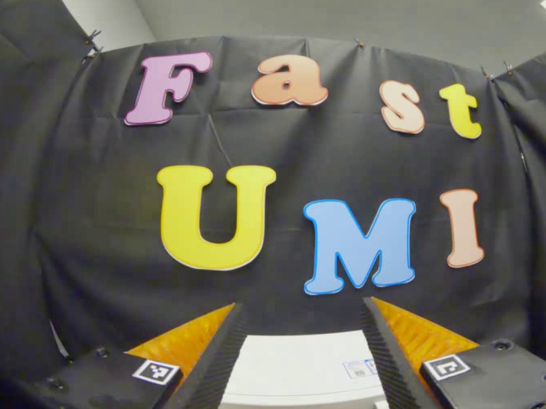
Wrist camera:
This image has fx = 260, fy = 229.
Who's closer to the camera, point (331, 27) or point (238, 89)?
A. point (238, 89)
B. point (331, 27)
A. point (238, 89)
What's the straight distance from point (507, 249) over to point (306, 233)?
A. 391.1 cm
B. 82.5 cm
C. 179.6 cm
D. 851.5 cm
B. 82.5 cm
For the log: distance between point (209, 122) and point (238, 89)?
A. 18.3 cm
B. 12.8 cm
C. 9.0 cm
A. 18.3 cm
How far from the camera would you say point (306, 233) is?
A. 74.1 cm
B. 42.2 cm
A. 74.1 cm
How far is point (507, 249) from where the picture was taken?
A. 34.2 cm
B. 68.8 cm
B. 68.8 cm
Give me the depth of point (486, 220).
A. 74.1 cm
B. 128.5 cm
A. 74.1 cm
